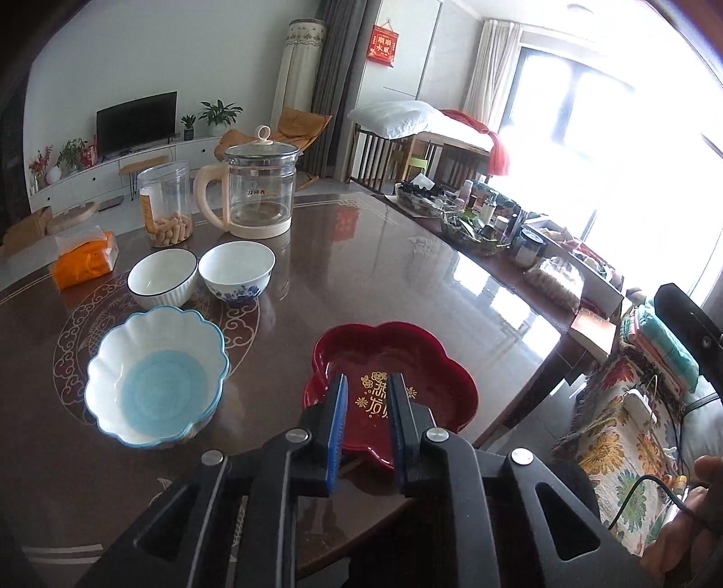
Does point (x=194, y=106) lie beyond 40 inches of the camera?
yes

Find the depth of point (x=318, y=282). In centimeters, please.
approx. 45.1 centimeters

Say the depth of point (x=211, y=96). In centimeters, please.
approx. 176.6 centimeters

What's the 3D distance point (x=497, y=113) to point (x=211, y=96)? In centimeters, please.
approx. 307.2 centimeters

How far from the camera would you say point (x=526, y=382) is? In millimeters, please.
approx. 368 millimeters

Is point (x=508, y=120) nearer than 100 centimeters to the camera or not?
no

